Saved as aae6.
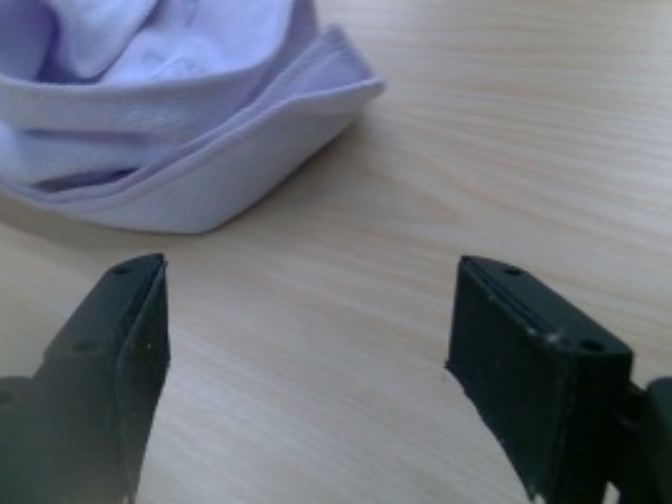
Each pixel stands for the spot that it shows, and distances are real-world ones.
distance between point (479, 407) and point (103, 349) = 6.2 cm
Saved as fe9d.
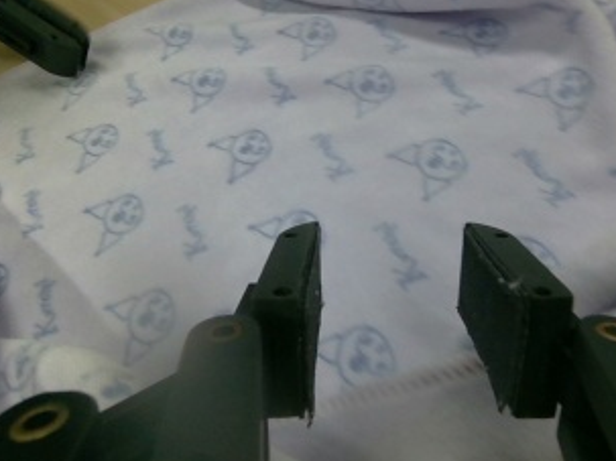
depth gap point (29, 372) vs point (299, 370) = 5.8 cm
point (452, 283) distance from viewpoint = 14.1 cm
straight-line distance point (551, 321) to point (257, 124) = 15.9 cm
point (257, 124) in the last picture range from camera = 20.1 cm
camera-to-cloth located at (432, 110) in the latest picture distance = 17.8 cm
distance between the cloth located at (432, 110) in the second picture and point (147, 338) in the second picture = 14.1 cm
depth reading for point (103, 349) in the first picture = 6.4 cm
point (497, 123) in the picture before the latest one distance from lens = 23.1 cm
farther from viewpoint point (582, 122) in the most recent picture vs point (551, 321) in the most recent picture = Point (582, 122) in the most recent picture
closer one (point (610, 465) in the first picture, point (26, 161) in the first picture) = Point (610, 465) in the first picture
